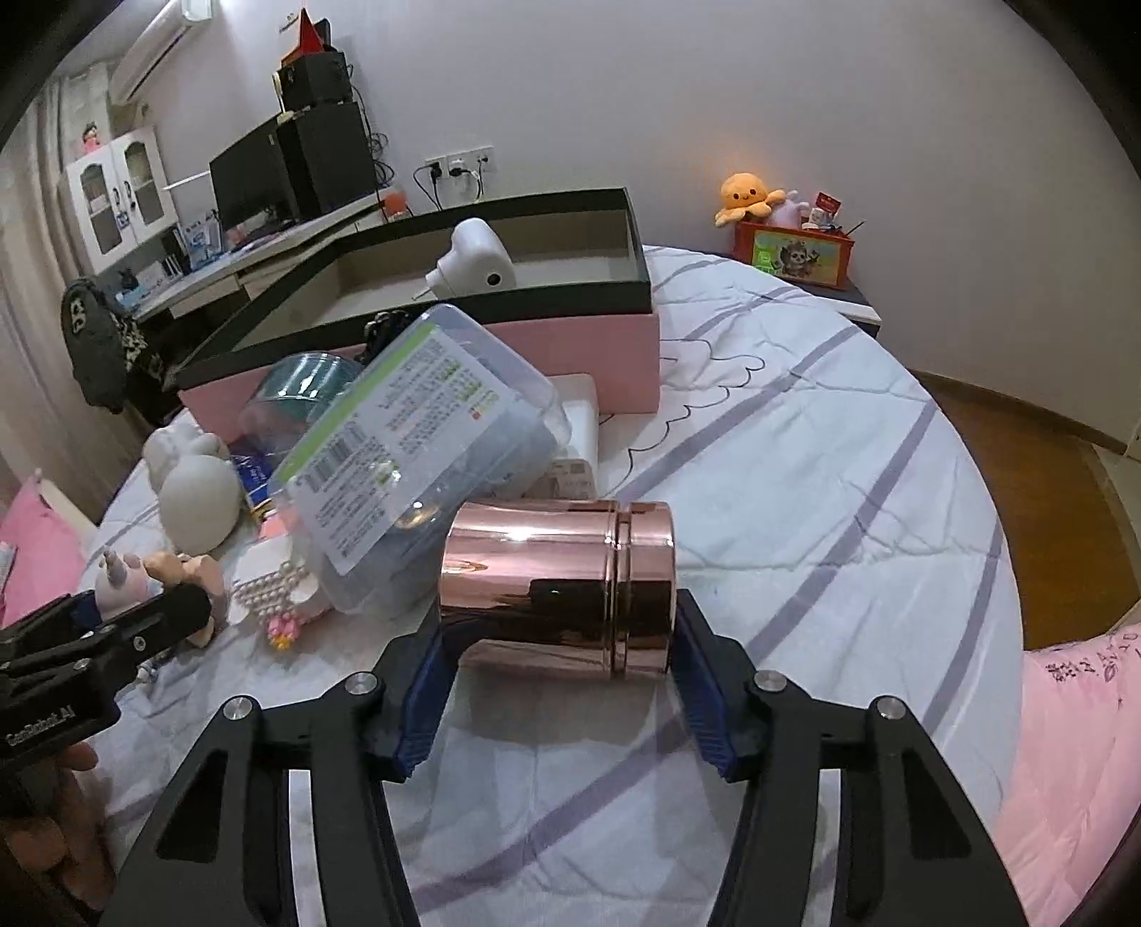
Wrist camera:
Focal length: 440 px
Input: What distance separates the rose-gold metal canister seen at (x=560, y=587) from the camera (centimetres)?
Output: 9.4
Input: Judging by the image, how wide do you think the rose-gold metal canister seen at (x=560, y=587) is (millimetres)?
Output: 53
